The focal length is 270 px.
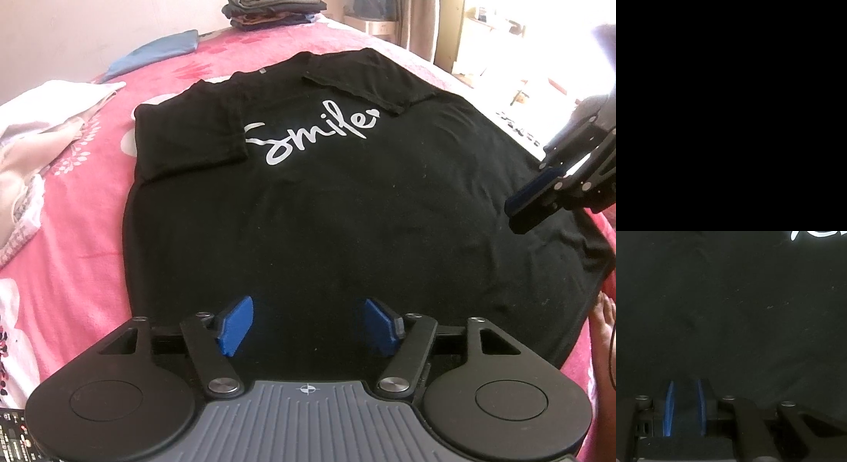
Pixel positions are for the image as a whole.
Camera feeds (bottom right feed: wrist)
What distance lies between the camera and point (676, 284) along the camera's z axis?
26.3cm

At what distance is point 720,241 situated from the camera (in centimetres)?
27.7

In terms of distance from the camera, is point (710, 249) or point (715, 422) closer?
point (715, 422)

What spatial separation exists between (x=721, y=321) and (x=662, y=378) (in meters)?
0.071

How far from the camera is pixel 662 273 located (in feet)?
0.895

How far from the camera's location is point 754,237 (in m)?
0.270

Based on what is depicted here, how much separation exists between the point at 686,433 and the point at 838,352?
135 millimetres

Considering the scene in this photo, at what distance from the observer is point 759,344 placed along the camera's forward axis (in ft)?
0.728

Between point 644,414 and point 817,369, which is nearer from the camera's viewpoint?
point 644,414

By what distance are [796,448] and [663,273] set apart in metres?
0.245

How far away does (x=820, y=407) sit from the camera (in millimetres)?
193

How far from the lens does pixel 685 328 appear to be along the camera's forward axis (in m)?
0.241

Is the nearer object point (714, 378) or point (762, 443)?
point (762, 443)

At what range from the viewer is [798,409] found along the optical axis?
8.9 cm

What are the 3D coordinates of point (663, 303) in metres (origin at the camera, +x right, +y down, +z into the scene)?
(-0.066, -0.042, 0.256)

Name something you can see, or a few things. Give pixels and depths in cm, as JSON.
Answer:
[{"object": "black T-shirt", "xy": [780, 308], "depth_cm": 23.1}]

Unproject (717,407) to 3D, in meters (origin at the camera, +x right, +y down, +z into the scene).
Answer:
(-0.005, 0.022, 0.097)

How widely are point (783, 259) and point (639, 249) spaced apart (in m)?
0.170
